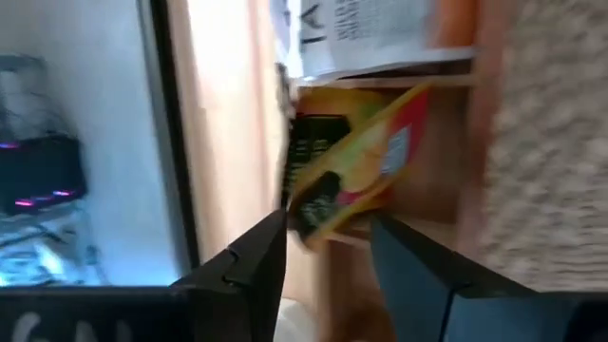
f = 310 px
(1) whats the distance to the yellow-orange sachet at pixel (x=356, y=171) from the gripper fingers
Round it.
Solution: Around 3 cm.
